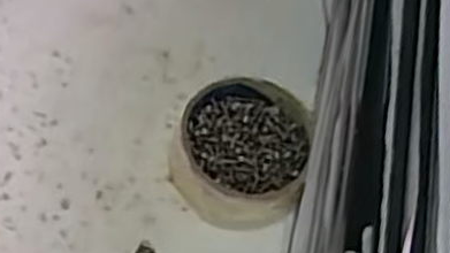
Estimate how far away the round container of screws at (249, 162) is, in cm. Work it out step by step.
Endpoints: (240, 77), (240, 229)
Real size ~ 9.3 cm
Apparent size = 229 - 77 = 152 px
Focal length ~ 830 px
Depth = focal length * real size / apparent size = 830 * 9.3 / 152 = 50.8 cm
